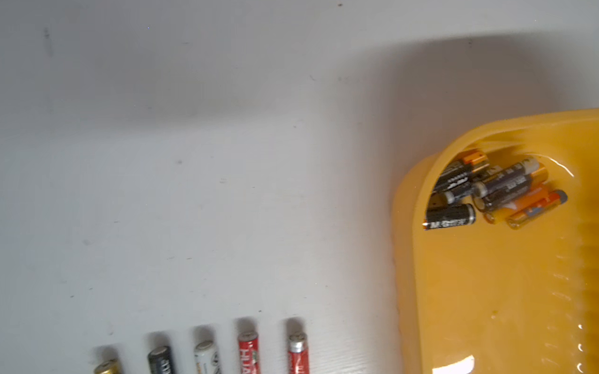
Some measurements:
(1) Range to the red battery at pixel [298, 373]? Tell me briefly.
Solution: About 197 millimetres.
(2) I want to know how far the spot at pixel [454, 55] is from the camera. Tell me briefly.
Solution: The depth is 213 millimetres.
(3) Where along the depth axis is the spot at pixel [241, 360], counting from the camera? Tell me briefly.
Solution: Close to 197 millimetres.
